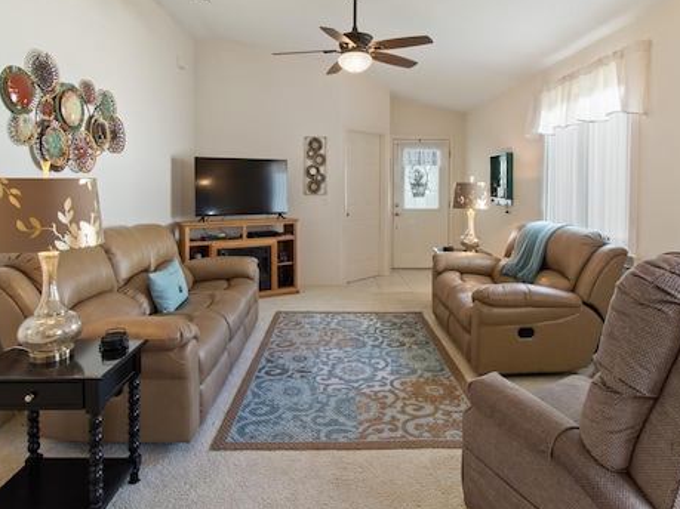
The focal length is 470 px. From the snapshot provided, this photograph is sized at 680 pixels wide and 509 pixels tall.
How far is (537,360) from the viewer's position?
3173 mm

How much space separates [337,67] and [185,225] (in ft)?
7.72

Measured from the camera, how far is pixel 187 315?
306cm

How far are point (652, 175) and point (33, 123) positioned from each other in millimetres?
4092

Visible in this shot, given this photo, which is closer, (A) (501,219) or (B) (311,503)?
(B) (311,503)

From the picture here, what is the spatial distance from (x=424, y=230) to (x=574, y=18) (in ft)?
14.5

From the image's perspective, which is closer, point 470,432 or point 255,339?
point 470,432

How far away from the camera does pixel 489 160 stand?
642 cm

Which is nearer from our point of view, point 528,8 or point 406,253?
point 528,8

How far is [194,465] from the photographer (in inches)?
87.3

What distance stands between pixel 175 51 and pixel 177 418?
14.1ft

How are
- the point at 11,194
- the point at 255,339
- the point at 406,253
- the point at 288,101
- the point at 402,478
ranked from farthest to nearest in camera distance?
the point at 406,253, the point at 288,101, the point at 255,339, the point at 402,478, the point at 11,194

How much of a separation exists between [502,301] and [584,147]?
2058mm

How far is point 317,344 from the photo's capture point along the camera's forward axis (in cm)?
391

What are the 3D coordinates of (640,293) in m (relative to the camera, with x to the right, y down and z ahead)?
(0.73, 0.09, 1.14)

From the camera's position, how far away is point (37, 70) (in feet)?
9.28

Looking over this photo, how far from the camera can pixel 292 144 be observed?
6.09m

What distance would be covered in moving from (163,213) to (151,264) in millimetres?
1503

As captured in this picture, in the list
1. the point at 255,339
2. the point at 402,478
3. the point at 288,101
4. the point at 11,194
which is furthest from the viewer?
the point at 288,101

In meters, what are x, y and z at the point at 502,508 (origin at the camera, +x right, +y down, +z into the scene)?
(0.56, 0.87, 1.65)

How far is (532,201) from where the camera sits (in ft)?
17.2

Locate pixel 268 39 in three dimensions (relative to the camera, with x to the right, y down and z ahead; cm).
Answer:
(-83, -253, 544)

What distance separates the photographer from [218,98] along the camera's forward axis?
584cm
